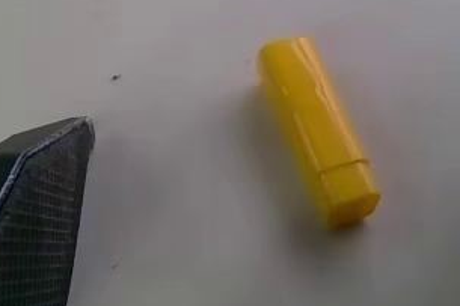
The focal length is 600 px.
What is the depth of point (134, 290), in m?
0.093
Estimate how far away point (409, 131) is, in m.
0.107
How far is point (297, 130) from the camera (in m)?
0.099
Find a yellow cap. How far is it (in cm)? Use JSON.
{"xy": [334, 163], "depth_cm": 9.4}
